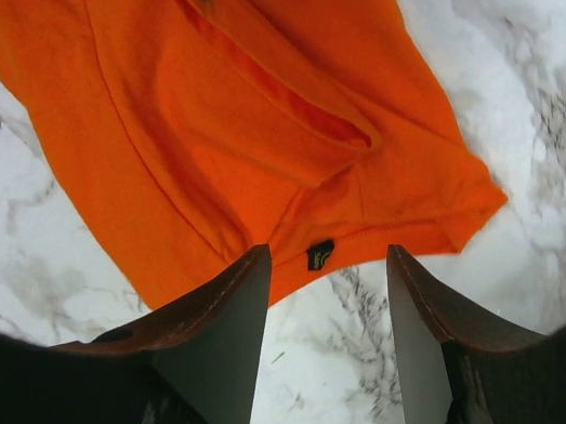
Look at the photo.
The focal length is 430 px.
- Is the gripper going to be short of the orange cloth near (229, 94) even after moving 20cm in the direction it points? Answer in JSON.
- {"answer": false}
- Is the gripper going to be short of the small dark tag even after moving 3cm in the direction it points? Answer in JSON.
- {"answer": true}
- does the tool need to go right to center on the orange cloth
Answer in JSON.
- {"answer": false}
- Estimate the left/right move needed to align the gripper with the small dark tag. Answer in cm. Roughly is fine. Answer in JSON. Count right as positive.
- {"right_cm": -1}
